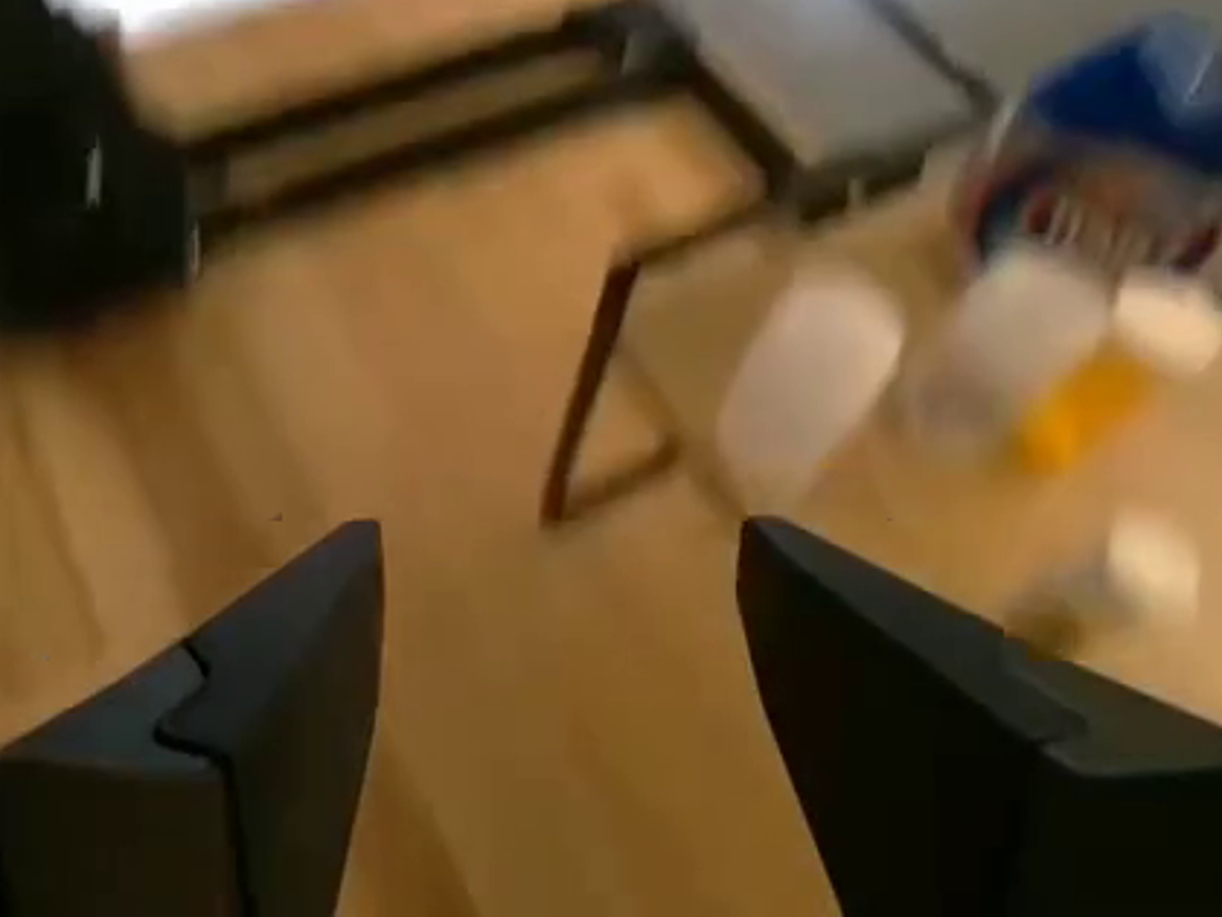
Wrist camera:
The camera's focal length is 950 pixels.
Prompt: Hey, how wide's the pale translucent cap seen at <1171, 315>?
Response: In reality, the pale translucent cap seen at <1171, 315> is 1.1 inches wide.

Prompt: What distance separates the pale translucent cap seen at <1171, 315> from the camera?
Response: The depth at the pale translucent cap seen at <1171, 315> is 9.2 inches.

